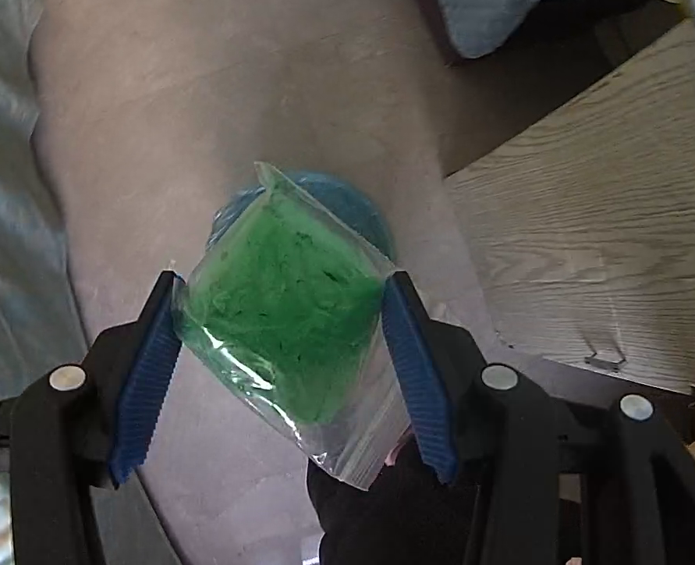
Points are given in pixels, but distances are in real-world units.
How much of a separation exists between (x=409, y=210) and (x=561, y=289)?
1.181 ft

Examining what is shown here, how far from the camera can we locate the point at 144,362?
8.4 centimetres

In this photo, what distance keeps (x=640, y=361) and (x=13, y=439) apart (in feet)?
1.808

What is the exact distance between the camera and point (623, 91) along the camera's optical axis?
0.345 metres

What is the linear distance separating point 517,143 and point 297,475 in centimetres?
67.9

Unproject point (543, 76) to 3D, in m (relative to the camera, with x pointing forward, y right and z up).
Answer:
(0.905, 0.434, 0.414)

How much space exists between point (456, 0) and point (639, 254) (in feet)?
1.548

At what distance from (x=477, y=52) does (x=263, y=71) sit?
0.406 metres

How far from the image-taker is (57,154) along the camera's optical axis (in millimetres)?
766

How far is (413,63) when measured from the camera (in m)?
0.866

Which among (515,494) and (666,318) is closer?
(515,494)

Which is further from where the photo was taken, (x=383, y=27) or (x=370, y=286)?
(x=383, y=27)

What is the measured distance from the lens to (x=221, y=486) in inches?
32.87

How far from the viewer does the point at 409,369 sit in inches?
3.90

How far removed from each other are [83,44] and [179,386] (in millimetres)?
695

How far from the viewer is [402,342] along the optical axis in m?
0.105

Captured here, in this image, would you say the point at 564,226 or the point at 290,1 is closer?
the point at 564,226

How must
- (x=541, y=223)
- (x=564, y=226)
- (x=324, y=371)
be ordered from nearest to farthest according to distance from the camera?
(x=324, y=371) < (x=564, y=226) < (x=541, y=223)

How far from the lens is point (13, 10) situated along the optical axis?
2.032ft

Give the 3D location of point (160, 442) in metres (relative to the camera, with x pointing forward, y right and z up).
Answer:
(0.813, -0.329, -0.310)

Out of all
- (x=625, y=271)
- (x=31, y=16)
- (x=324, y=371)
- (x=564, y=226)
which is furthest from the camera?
(x=31, y=16)

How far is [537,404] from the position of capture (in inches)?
2.97

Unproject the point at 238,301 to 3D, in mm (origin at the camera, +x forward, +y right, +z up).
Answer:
(106, -24, -5)
